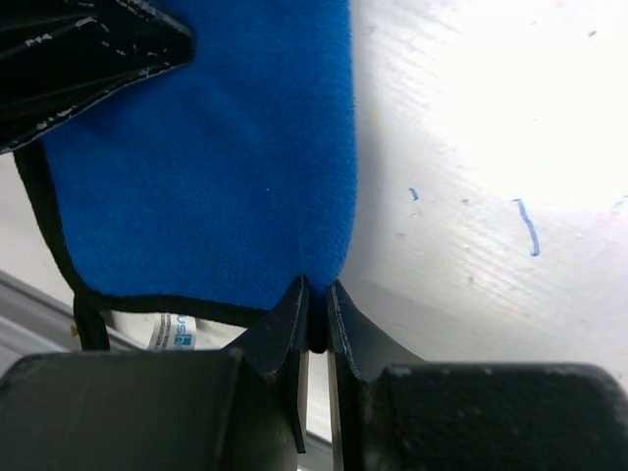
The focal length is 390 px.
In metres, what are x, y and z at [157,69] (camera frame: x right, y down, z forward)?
(-0.059, -0.062, 0.137)

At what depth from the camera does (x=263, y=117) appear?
0.475ft

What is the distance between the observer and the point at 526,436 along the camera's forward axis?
3.0cm

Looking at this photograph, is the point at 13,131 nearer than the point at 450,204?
Yes

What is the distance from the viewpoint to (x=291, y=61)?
0.450ft

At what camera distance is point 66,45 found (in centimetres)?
11.1

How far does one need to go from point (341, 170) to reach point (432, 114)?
0.039m

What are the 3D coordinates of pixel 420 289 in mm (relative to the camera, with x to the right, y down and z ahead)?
(41, 20, 161)

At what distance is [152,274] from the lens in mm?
171

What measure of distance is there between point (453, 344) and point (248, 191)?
108mm

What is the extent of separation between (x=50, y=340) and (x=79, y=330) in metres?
0.034

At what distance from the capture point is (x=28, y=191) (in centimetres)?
16.7

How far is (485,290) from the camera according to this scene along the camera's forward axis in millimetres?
156

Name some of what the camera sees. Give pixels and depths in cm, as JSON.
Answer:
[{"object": "blue towel", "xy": [216, 167], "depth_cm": 15.4}]

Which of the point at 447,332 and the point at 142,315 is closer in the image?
the point at 447,332

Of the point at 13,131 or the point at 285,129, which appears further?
the point at 285,129

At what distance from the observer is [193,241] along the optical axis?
0.164 meters

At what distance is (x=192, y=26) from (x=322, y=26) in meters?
0.047
